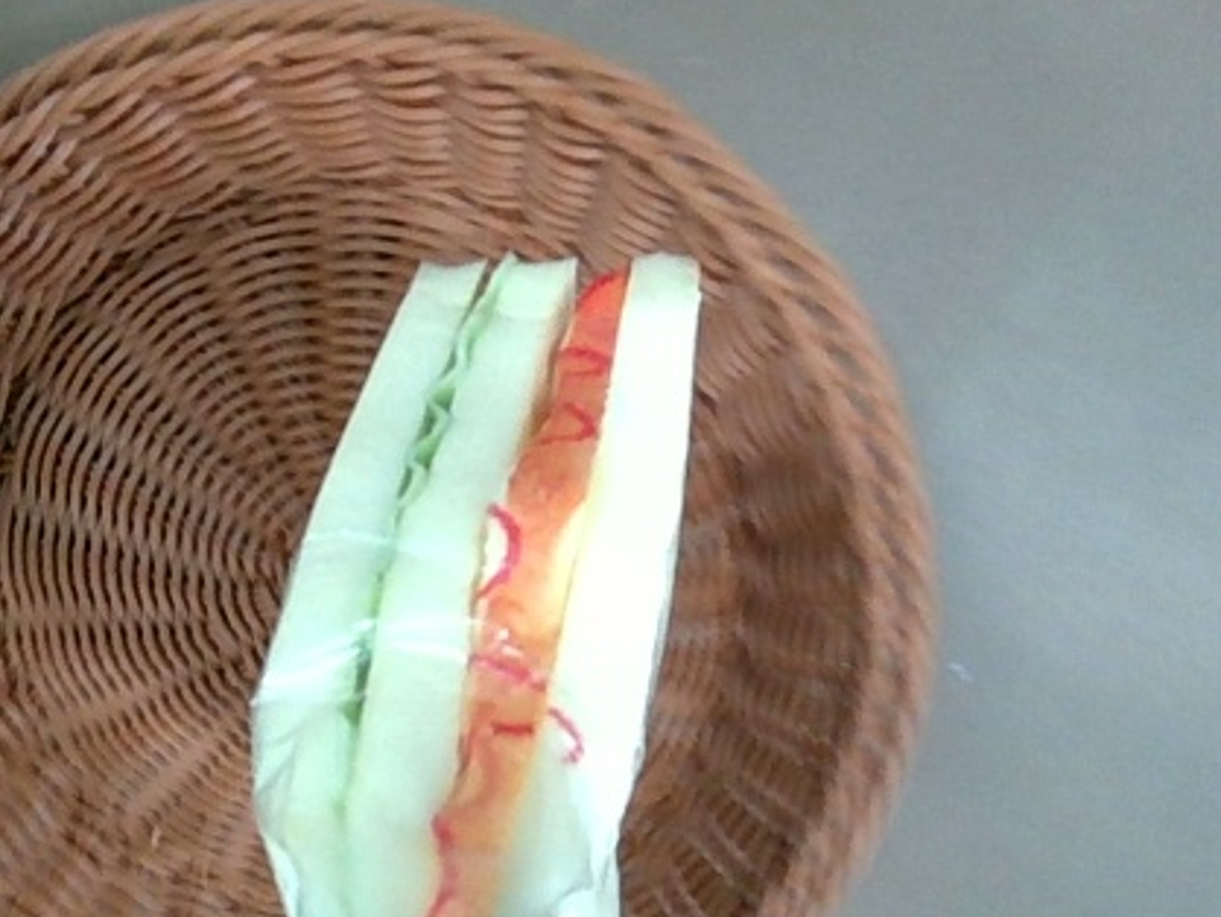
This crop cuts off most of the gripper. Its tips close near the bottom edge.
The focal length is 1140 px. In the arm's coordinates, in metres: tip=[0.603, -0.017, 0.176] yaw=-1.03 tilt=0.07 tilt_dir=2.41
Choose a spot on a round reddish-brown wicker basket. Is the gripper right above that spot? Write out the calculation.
Round reddish-brown wicker basket: pixel (16, 588)
Where the gripper would land: (435, 906)
Offset right in the image ~ -0.144 m
Offset up in the image ~ 0.009 m
Image right, in the arm's axes = (cos(yaw), sin(yaw)) = (cos(-1.03), sin(-1.03)) = (0.515, -0.857)
Image up, in the arm's axes = (-sin(yaw), cos(yaw)) = (0.857, 0.515)
Move = offset right * image right + offset up * image up = -0.144 * (0.515, -0.857) + 0.009 * (0.857, 0.515) = (-0.066, 0.128) m
New position = tip + move = (0.603, -0.017) + (-0.066, 0.128) = (0.537, 0.111) m
Length of the move = sqrt((-0.066)**2 + 0.128**2) = 0.144 m
Lined up (within 0.02 m)? 0.144 >= 0.02, so no
